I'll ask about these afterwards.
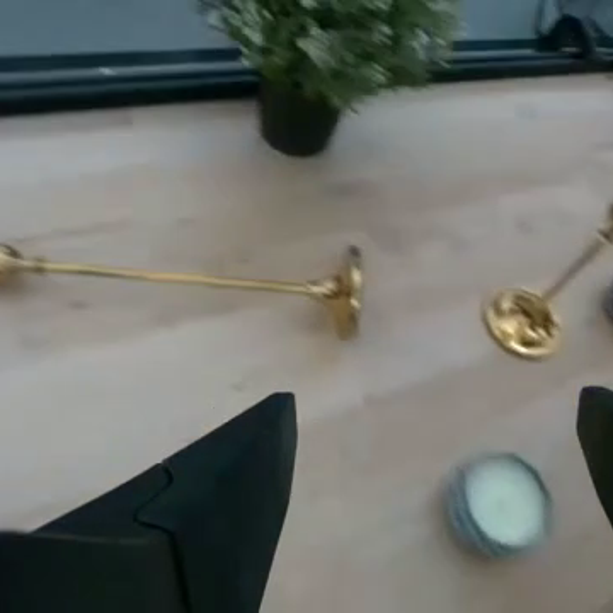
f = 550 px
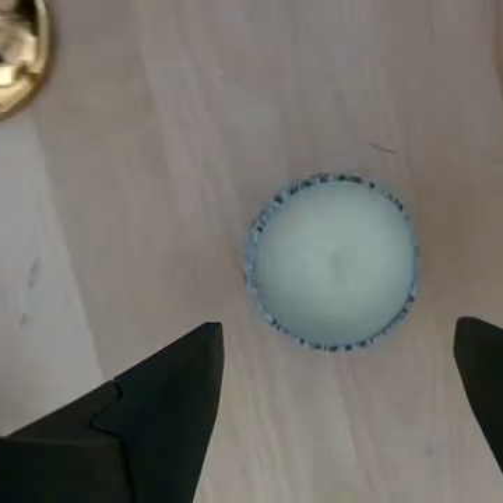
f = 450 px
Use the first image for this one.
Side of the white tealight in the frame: right.
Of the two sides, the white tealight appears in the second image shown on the right.
